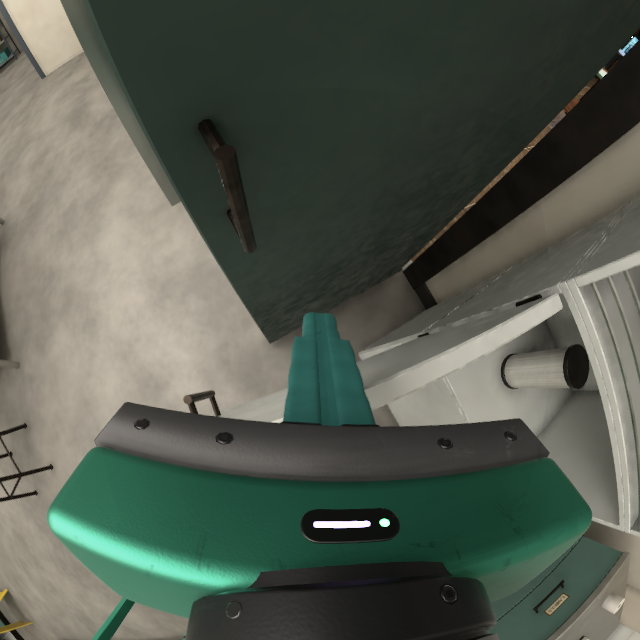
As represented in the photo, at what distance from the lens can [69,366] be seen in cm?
107.2

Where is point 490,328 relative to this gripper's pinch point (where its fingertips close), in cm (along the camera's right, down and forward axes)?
(14.6, 0.1, 1.4)

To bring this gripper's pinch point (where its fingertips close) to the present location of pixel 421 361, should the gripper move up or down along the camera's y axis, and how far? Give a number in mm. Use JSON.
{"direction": "down", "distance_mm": 25}

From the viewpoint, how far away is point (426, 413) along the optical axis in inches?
32.35

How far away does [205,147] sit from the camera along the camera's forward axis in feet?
0.49

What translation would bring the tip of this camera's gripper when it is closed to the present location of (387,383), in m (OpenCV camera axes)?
(0.049, 0.038, -0.008)

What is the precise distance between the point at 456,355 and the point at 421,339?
11.44 inches

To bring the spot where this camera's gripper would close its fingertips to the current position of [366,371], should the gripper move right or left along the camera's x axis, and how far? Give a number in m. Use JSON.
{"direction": "right", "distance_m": 0.051}

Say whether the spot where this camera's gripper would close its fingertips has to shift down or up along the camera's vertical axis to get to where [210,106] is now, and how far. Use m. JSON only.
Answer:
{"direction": "up", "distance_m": 0.121}

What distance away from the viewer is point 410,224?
1.965ft

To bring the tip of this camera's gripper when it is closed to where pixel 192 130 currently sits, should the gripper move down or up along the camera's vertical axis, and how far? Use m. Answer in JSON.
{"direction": "up", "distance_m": 0.113}

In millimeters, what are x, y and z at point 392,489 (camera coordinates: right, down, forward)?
(16, 37, 56)

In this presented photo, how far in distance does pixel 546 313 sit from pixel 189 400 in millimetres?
395

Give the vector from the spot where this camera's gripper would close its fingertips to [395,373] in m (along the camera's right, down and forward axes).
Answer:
(0.055, 0.032, -0.003)

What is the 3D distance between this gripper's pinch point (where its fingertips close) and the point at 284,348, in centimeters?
101.5

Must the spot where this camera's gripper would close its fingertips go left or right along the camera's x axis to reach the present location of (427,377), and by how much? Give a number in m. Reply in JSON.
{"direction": "right", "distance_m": 0.080}

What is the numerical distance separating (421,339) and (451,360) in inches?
11.53

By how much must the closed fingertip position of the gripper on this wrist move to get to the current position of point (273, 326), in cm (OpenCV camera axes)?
(-13.6, 1.3, 65.2)

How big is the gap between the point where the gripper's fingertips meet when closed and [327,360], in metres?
0.07

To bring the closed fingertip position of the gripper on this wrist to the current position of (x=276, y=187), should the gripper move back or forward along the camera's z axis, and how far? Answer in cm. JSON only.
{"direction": "forward", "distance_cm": 2.7}
